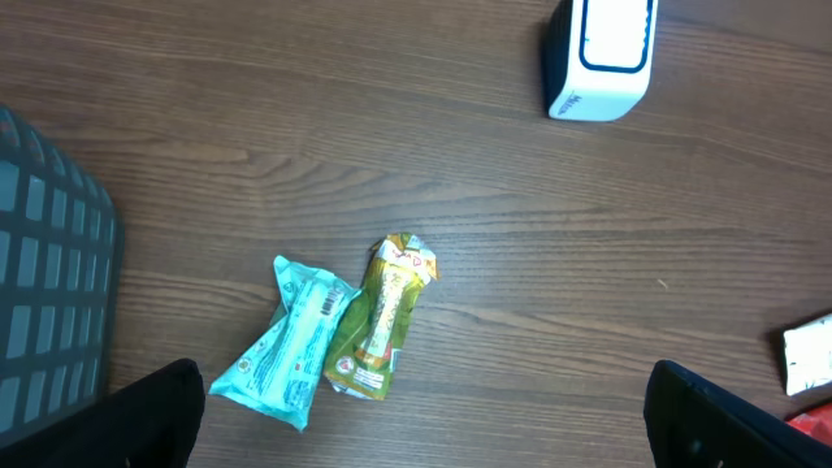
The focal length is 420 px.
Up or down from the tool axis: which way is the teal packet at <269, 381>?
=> down
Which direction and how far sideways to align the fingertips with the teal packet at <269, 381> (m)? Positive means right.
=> -0.118
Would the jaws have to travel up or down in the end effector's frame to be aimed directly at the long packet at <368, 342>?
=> down
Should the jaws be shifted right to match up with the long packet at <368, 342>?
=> No.
